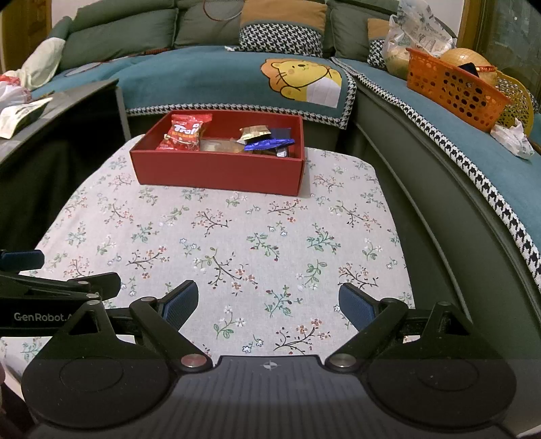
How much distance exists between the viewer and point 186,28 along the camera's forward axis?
950 mm

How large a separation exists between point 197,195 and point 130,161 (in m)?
0.208

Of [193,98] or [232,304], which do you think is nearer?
[232,304]

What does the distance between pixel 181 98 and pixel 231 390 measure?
0.745 meters

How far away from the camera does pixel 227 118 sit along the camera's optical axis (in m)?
0.490

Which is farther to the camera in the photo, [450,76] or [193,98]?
[193,98]

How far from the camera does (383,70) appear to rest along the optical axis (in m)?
0.771

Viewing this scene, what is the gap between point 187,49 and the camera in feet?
2.742

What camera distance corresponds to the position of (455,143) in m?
0.319

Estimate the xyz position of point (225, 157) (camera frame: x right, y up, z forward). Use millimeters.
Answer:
(-65, 103, 358)

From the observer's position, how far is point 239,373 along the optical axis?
5.2cm

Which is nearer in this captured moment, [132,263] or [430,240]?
[132,263]

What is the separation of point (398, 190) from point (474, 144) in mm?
204

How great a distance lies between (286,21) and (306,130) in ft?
1.803

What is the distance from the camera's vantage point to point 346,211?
386 millimetres

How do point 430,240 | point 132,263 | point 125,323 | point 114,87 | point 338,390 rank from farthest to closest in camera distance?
point 114,87 > point 430,240 > point 132,263 > point 125,323 > point 338,390

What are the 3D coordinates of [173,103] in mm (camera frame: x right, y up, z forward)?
(-276, 358, 627)

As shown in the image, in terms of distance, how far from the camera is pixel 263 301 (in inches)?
10.94

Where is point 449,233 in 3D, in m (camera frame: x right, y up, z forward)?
(0.286, -0.010, 0.328)

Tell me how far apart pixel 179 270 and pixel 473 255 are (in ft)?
1.325

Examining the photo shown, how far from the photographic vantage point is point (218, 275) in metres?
0.299

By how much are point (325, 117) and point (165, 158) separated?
0.491 meters

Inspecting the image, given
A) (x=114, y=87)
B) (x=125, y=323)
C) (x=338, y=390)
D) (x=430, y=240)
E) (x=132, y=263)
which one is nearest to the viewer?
(x=338, y=390)
